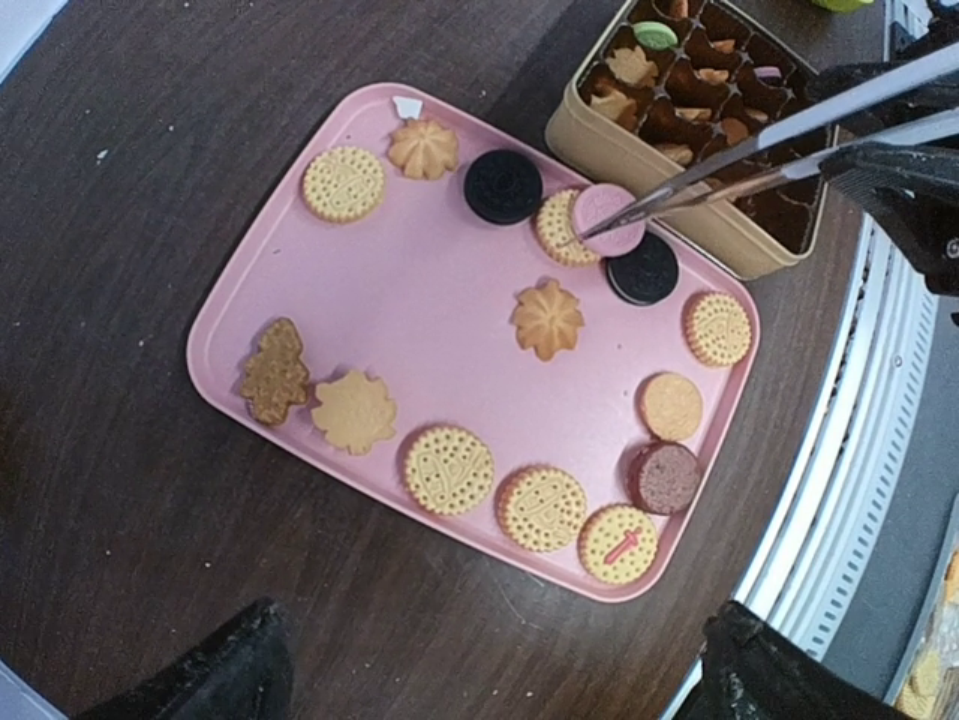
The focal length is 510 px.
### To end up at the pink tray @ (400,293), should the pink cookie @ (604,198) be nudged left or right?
Left.

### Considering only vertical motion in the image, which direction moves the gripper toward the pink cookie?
Up.

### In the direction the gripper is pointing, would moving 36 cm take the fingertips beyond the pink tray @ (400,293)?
Yes.

